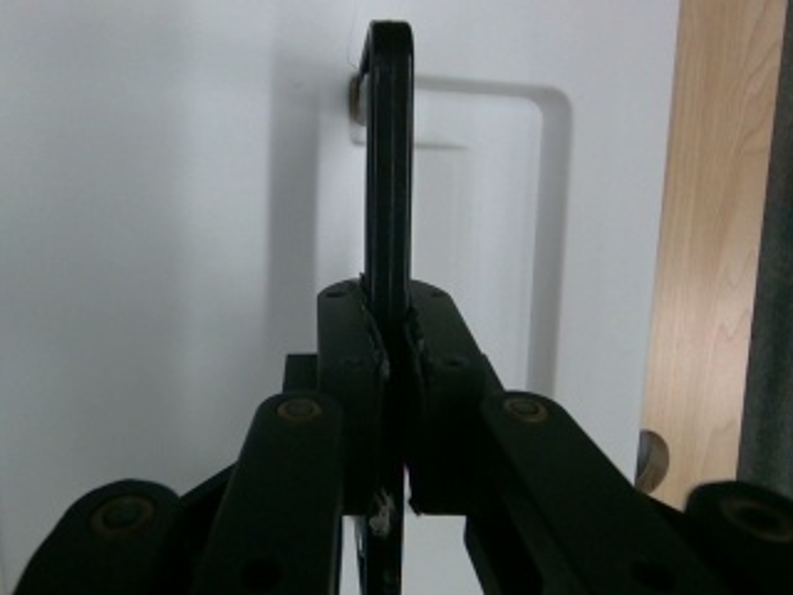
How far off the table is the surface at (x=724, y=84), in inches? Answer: 0.0 in
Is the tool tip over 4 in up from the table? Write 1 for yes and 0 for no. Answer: 1
